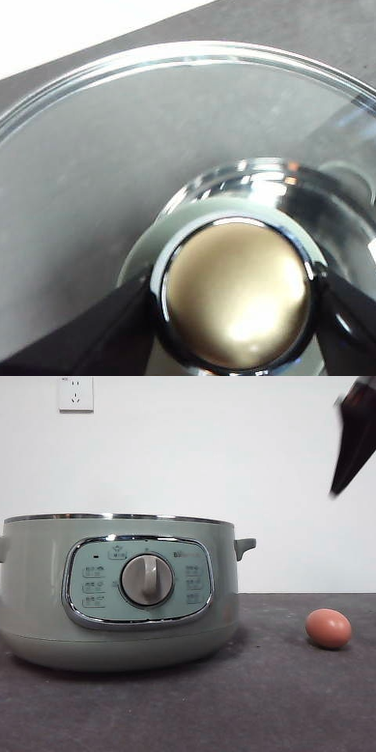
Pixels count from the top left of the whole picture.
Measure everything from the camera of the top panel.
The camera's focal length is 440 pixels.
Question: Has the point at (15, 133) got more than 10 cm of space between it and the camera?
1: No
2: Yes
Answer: 2: Yes

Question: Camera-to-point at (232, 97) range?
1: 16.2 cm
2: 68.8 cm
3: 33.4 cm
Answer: 2: 68.8 cm

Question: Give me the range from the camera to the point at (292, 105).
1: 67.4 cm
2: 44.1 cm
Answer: 1: 67.4 cm

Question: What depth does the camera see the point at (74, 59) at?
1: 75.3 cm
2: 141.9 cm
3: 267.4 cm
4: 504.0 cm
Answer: 1: 75.3 cm

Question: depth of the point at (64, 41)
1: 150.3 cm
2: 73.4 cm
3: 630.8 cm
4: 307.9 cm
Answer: 2: 73.4 cm

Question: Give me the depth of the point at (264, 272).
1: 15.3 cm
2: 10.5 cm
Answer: 2: 10.5 cm

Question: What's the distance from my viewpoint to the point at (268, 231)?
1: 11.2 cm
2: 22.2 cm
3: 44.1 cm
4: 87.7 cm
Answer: 1: 11.2 cm

